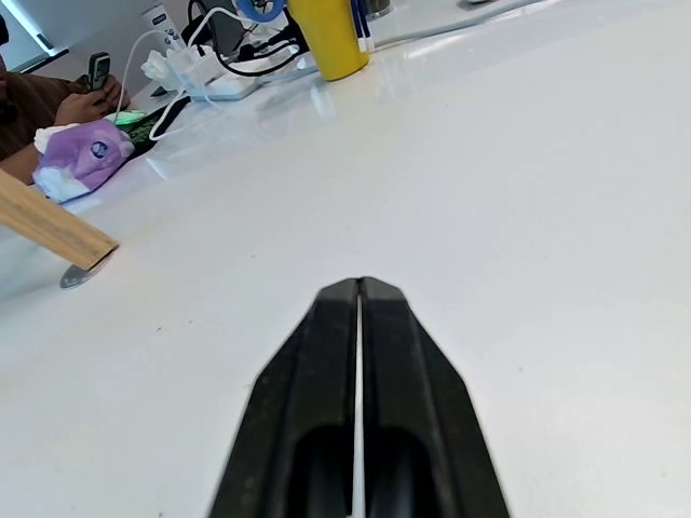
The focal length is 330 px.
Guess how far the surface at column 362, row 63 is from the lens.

The camera is 42.1 cm from the surface at column 362, row 63.

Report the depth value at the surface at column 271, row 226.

The surface at column 271, row 226 sits about 24.9 cm away.

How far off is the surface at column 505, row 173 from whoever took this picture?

19.3 cm or so.

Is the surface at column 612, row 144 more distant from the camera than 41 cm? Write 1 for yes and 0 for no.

0

